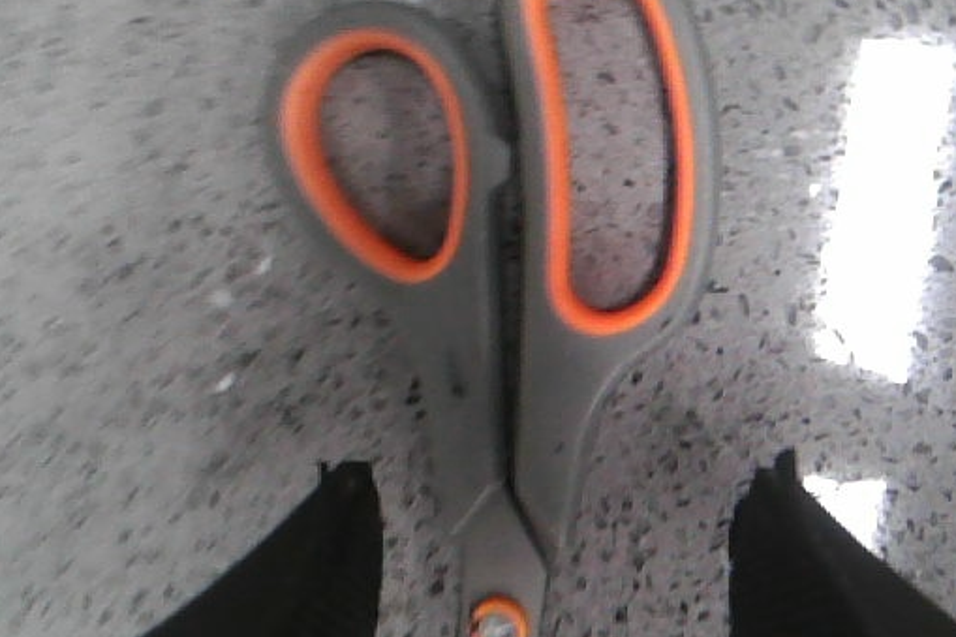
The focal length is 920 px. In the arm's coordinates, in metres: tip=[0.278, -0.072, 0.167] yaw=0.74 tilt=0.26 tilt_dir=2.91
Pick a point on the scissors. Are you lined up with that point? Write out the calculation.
Scissors: at (524, 326)
Where the gripper would land: (592, 428)
Error right in the picture ≈ -0.013 m
Error up in the picture ≈ 0.017 m
Picture right, in the arm's axes = (cos(yaw), sin(yaw)) = (cos(0.74), sin(0.74)) = (0.738, 0.674)
Picture up, in the arm's axes = (-sin(yaw), cos(yaw)) = (-0.674, 0.738)
Move = error right × picture right + error up × picture up = -0.013 × (0.738, 0.674) + 0.017 × (-0.674, 0.738) = (-0.021, 0.004) m
Goal = tip + move = (0.278, -0.072) + (-0.021, 0.004) = (0.257, -0.068) m
Length of the move = √((-0.021)² + 0.004²) = 0.021 m
Lined up (within 0.02 m)? 0.021 ≥ 0.02, so no
